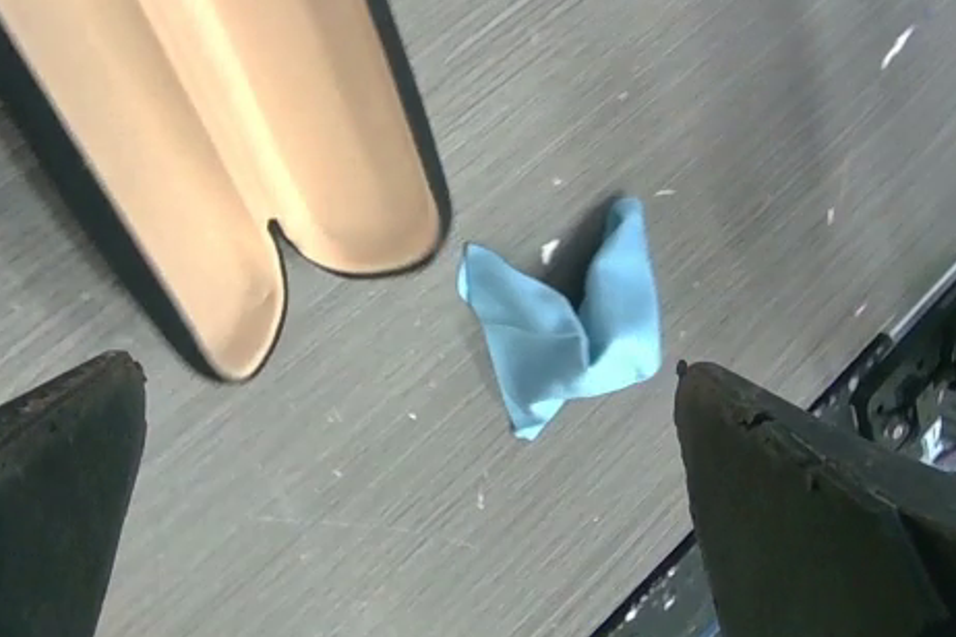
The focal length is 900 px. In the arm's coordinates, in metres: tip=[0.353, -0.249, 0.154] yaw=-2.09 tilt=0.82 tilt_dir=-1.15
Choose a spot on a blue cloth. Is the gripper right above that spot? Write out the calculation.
Blue cloth: pixel (565, 354)
Spot straight below the gripper: (163, 230)
Offset right in the picture ≈ 0.136 m
Offset up in the picture ≈ -0.057 m
Picture right, in the arm's axes = (cos(yaw), sin(yaw)) = (cos(-2.09), sin(-2.09)) = (-0.496, -0.868)
Picture up, in the arm's axes = (-sin(yaw), cos(yaw)) = (0.868, -0.496)
Move = offset right * picture right + offset up * picture up = 0.136 * (-0.496, -0.868) + (-0.057) * (0.868, -0.496) = (-0.117, -0.090) m
Target = tip + move = (0.353, -0.249) + (-0.117, -0.090) = (0.236, -0.339) m
Distance to move = sqrt((-0.117)^2 + (-0.090)^2) = 0.148 m
Lined up (within 0.02 m)? 0.148 >= 0.02, so no
